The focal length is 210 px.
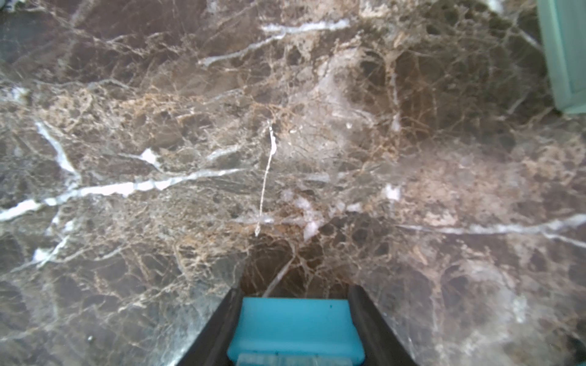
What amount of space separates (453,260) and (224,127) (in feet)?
0.42

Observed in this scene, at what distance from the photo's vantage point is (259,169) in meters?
0.10

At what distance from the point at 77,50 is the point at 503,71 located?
0.23 meters

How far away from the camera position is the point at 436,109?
0.10 metres

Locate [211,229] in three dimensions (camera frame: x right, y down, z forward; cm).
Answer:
(-3.9, 2.2, 10.3)

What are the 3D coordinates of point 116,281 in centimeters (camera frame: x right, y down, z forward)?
(-8.6, 4.5, 10.2)

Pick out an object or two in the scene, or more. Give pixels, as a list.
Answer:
- teal clip (295, 330)

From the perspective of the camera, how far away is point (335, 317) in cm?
8.6

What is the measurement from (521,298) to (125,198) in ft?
0.65

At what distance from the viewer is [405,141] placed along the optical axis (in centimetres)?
10.3

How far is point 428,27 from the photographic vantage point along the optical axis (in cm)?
10.8

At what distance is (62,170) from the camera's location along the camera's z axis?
0.11 meters

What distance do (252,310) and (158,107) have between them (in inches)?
4.13

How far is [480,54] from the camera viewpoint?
0.348 ft

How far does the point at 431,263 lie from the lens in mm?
99
